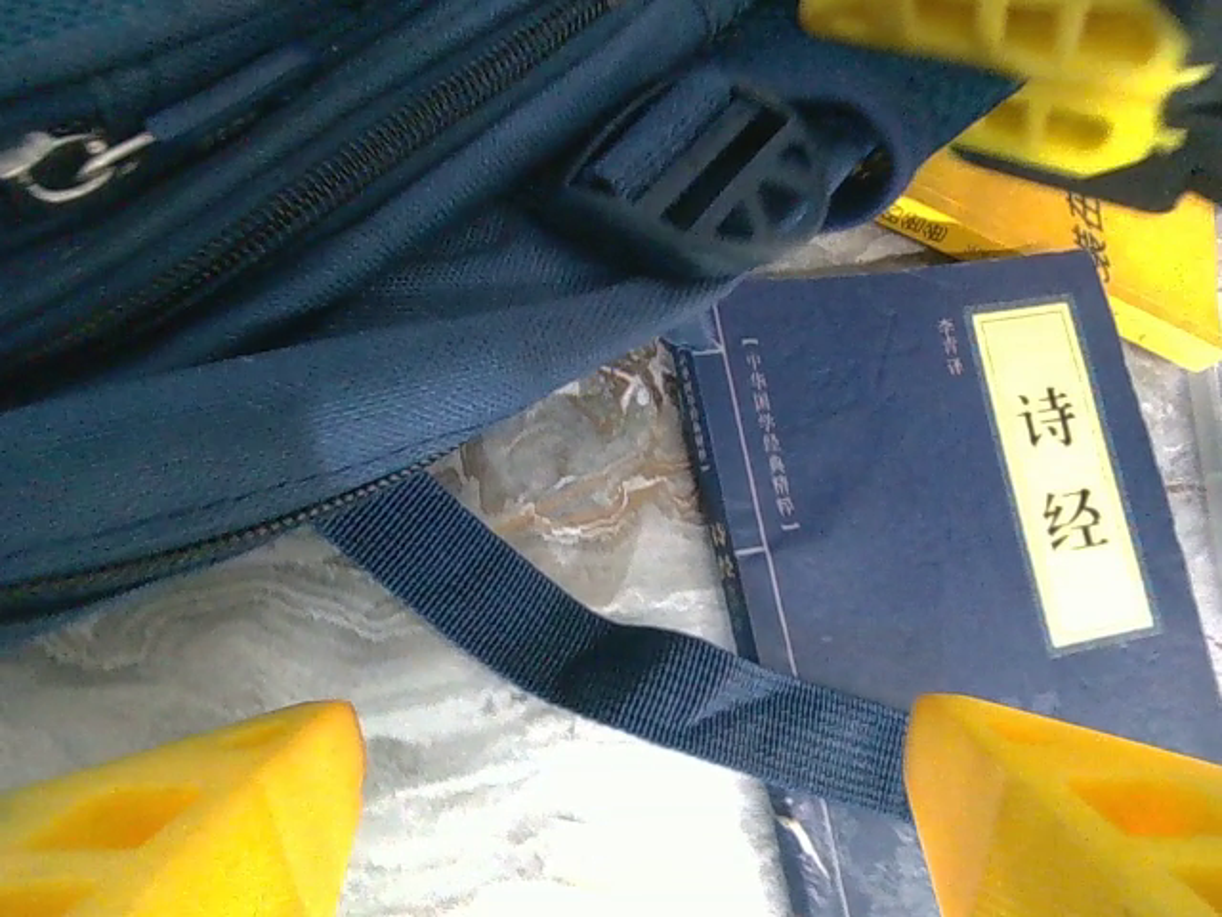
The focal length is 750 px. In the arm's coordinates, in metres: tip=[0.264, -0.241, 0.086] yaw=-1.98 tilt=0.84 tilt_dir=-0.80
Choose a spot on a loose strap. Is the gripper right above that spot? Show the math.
Loose strap: pixel (611, 660)
Spot straight below the gripper: (486, 718)
Gap right in the picture: about 0.025 m
Gap up in the picture: about 0.013 m
Picture right, in the arm's axes = (cos(yaw), sin(yaw)) = (cos(-1.98), sin(-1.98)) = (-0.398, -0.917)
Picture up, in the arm's axes = (-sin(yaw), cos(yaw)) = (0.917, -0.398)
Move = gap right * picture right + gap up * picture up = 0.025 * (-0.398, -0.917) + 0.013 * (0.917, -0.398) = (0.002, -0.028) m
Target = tip + move = (0.264, -0.241) + (0.002, -0.028) = (0.266, -0.269) m
Length of the move = sqrt(0.002^2 + (-0.028)^2) = 0.028 m
Lined up (within 0.02 m)? 0.028 >= 0.02, so no
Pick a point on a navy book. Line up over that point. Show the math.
Navy book: pixel (955, 516)
Spot straight below the gripper: (486, 718)
Gap right in the picture: about 0.115 m
Gap up in the picture: about 0.050 m
Picture right, in the arm's axes = (cos(yaw), sin(yaw)) = (cos(-1.98), sin(-1.98)) = (-0.398, -0.917)
Picture up, in the arm's axes = (-sin(yaw), cos(yaw)) = (0.917, -0.398)
Move = gap right * picture right + gap up * picture up = 0.115 * (-0.398, -0.917) + 0.050 * (0.917, -0.398) = (0.000, -0.125) m
Target = tip + move = (0.264, -0.241) + (0.000, -0.125) = (0.264, -0.366) m
Length of the move = sqrt(0.000^2 + (-0.125)^2) = 0.125 m
Lined up already (within 0.02 m)? 0.125 >= 0.02, so no
